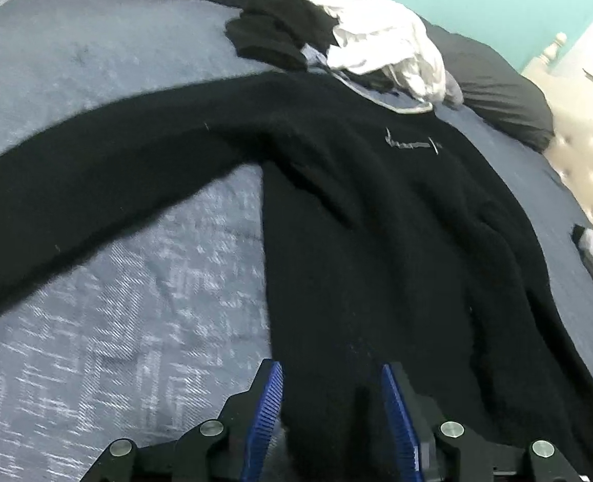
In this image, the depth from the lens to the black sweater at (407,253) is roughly 0.225 meters.
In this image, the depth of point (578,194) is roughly 0.733 meters.
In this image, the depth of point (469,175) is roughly 0.354 meters.
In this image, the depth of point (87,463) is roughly 0.088 meters.
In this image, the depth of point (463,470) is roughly 0.049 meters.
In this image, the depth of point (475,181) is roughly 0.354 meters.
